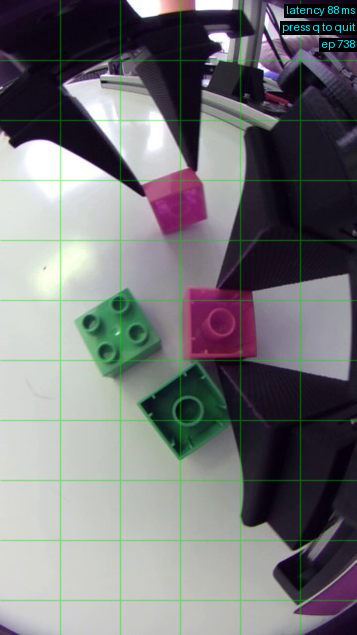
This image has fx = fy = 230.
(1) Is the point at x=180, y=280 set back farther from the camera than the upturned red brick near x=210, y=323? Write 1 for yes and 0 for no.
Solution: 1
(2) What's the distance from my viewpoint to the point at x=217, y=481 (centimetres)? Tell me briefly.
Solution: Somewhere near 9.7 centimetres.
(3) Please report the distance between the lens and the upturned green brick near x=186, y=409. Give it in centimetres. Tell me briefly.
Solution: Somewhere near 9.1 centimetres.
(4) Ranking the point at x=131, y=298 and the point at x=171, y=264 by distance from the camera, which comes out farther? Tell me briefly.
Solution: The point at x=171, y=264 is further.
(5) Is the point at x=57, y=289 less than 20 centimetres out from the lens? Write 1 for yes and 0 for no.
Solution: 1
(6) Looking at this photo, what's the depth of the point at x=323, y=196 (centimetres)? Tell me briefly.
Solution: 2.9 centimetres or so.
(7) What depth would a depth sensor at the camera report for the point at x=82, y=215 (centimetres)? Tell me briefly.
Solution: Roughly 14.4 centimetres from the viewpoint.
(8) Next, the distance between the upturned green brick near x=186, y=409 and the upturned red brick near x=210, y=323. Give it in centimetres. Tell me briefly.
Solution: Approximately 3.8 centimetres.
